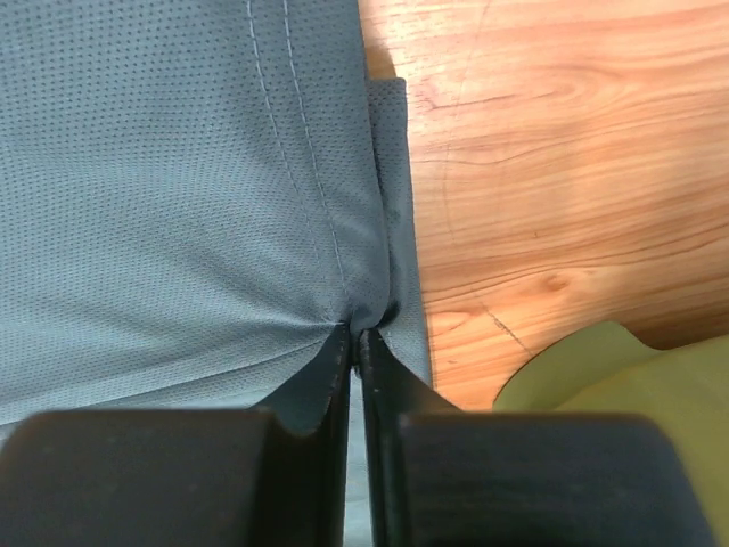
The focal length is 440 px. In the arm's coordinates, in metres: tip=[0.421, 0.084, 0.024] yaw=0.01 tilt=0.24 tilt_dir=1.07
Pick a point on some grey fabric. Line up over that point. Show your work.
Grey fabric: pixel (206, 199)
Going straight down, the gripper lands at: (355, 327)
Offset right in the image ≈ -0.038 m
Offset up in the image ≈ 0.052 m
Image right, in the arm's axes = (cos(yaw), sin(yaw)) = (cos(0.01), sin(0.01)) = (1.000, 0.010)
Image up, in the arm's axes = (-sin(yaw), cos(yaw)) = (-0.010, 1.000)
Move = offset right × image right + offset up × image up = -0.038 × (1.000, 0.010) + 0.052 × (-0.010, 1.000) = (-0.039, 0.052) m
Goal = tip + move = (0.421, 0.084) + (-0.039, 0.052) = (0.382, 0.136) m
Distance to move = √((-0.039)² + 0.052²) = 0.065 m
Lined up to begin with (within 0.02 m)? 0.065 ≥ 0.02, so no
